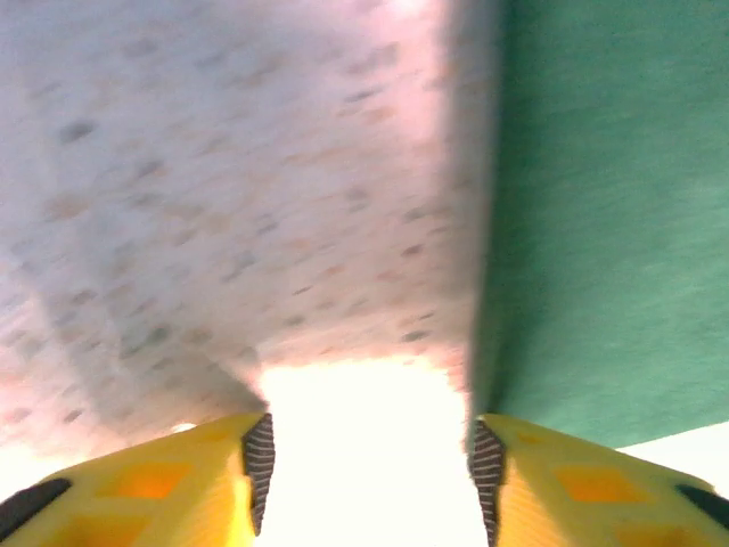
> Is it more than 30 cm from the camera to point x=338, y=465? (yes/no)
no
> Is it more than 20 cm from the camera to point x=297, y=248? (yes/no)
no
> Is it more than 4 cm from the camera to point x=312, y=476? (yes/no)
yes
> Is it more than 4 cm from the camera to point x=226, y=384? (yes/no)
yes
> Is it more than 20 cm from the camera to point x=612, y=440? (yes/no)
no
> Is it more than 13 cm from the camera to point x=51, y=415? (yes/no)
no
